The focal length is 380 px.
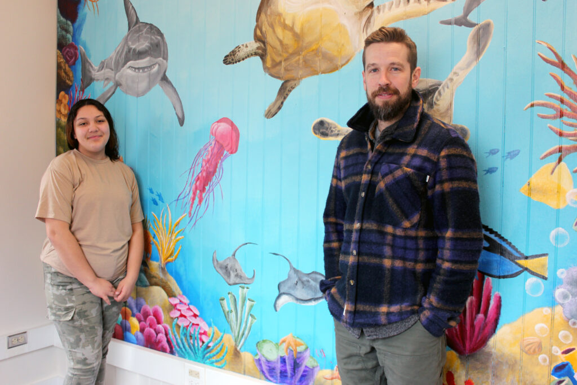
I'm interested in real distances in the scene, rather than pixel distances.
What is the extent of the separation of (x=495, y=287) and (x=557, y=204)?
13.4 inches

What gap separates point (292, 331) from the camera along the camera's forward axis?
5.50ft

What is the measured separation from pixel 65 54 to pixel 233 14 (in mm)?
1294

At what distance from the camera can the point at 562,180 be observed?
1.23 meters

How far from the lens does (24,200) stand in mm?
2266

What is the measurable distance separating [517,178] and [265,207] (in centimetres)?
100

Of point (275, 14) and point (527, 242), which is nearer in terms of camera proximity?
point (527, 242)

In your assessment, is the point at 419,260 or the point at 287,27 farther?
the point at 287,27

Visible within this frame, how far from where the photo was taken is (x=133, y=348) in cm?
213

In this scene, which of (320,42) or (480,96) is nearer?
(480,96)

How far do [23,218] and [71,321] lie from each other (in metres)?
0.89

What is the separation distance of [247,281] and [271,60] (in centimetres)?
103

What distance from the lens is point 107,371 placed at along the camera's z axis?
2.24 meters

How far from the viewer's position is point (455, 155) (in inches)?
43.6

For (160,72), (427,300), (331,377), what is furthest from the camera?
(160,72)

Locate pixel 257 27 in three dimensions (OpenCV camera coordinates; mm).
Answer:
(-141, -755, 1736)

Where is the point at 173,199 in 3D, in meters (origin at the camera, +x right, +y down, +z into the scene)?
(-0.61, 0.04, 2.02)

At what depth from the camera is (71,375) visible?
177 cm

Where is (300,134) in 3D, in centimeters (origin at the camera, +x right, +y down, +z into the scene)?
(5, -25, 165)

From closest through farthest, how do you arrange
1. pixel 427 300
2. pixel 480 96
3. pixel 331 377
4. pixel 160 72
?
pixel 427 300, pixel 480 96, pixel 331 377, pixel 160 72

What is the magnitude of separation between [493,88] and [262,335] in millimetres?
1389

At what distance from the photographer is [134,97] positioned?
2131 millimetres

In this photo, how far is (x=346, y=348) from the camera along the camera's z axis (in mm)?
1265
